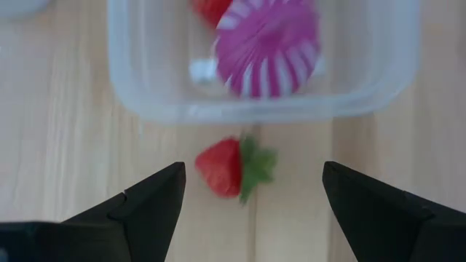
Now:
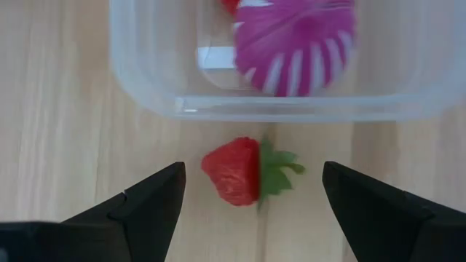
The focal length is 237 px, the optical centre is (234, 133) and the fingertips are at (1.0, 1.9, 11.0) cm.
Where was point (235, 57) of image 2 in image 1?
[215, 69]
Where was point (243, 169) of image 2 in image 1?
[228, 166]
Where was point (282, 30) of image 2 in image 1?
[249, 43]
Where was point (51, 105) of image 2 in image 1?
[70, 113]
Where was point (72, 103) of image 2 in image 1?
[87, 111]
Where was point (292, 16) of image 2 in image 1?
[258, 31]
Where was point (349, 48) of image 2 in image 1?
[313, 55]
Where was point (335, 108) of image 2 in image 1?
[311, 107]
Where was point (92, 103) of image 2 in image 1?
[103, 111]
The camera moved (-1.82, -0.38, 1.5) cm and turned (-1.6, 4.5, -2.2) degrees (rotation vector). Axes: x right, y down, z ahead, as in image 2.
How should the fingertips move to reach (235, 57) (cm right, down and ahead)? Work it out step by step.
Match in image 1: (215, 69)
Lens distortion: small
Without the rotation = (215, 69) rotated by (1.6, -4.5, 2.2) degrees = (199, 60)
Disparity in x = 199 - 235 = -36 px
Pixels from centre = 199 - 234 = -35 px
Depth = (focal length * move right - pixels from centre * move ahead) / disparity = (237 * (-1.82) - (-35) * 1.5) / (-36) = (-431.34 - (-52.5)) / (-36) = -378.84 / (-36) = 10.5 cm
Right of the camera = (x - centre x) * depth / focal length = (235 - 234) * 10.5 / 237 = 0.0 cm
Down from the camera = (y - centre y) * depth / focal length = (57 - 133) * 10.5 / 237 = -3.4 cm
Offset = (right, down, depth) - fingertips = (0.0, -3.4, 10.5) - (1.0, 1.9, 11.0) = (-1.0, -5.3, -0.5) cm
Is that point where the fingertips would close? no
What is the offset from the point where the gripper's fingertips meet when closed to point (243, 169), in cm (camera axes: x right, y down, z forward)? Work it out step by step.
Match in image 1: (228, 166)
Lens distortion: small
Without the rotation = (228, 166) rotated by (1.6, -4.5, 2.2) degrees = (208, 159)
Disparity in x = 208 - 243 = -35 px
Pixels from centre = 208 - 234 = -26 px
Depth = (focal length * move right - pixels from centre * move ahead) / disparity = (237 * (-1.82) - (-26) * 1.5) / (-35) = (-431.34 - (-39)) / (-35) = -392.34 / (-35) = 11.2 cm
Right of the camera = (x - centre x) * depth / focal length = (243 - 234) * 11.2 / 237 = 0.4 cm
Down from the camera = (y - centre y) * depth / focal length = (169 - 133) * 11.2 / 237 = 1.7 cm
Offset = (right, down, depth) - fingertips = (0.4, 1.7, 11.2) - (1.0, 1.9, 11.0) = (-0.6, -0.2, 0.2) cm
Is that point where the fingertips would close? yes
